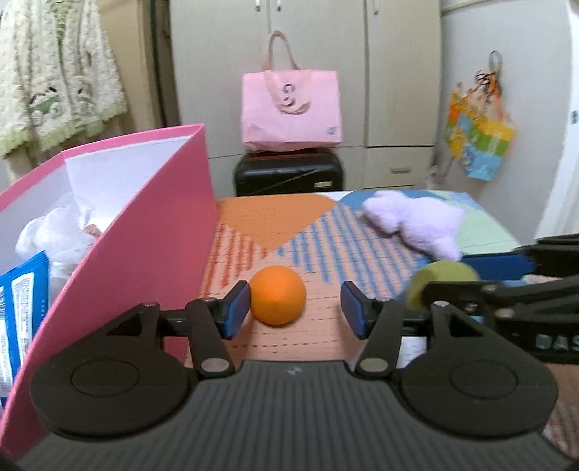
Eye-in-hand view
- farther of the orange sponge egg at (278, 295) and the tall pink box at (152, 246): The orange sponge egg.
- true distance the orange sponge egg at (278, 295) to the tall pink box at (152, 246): 3.1 in.
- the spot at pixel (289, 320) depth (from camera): 6.9 in.
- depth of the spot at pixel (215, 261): 9.6 in.
